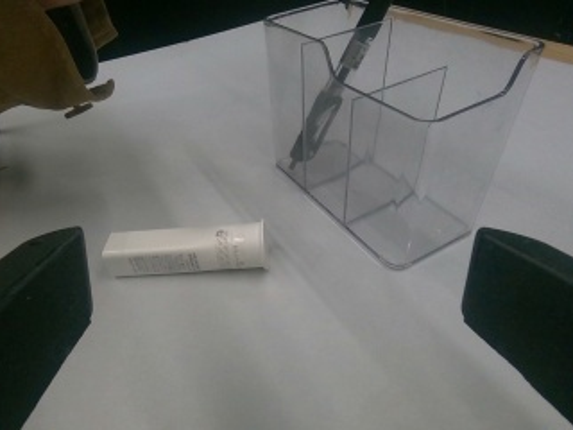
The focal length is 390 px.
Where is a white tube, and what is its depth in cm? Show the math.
Pixel: (228, 246)
Opposite edges: (102, 256), (263, 244)
Apparent span = √((263 − 102)² + (256 − 244)²) = 161 px
True span ≈ 8.7 cm
Depth = focal length × true span / apparent span = 390 × 8.7 / 161 = 21.1 cm
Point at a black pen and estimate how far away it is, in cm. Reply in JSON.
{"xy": [328, 103], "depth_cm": 19.4}
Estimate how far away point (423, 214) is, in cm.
18.1
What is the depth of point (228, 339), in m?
0.183
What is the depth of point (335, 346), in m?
0.174
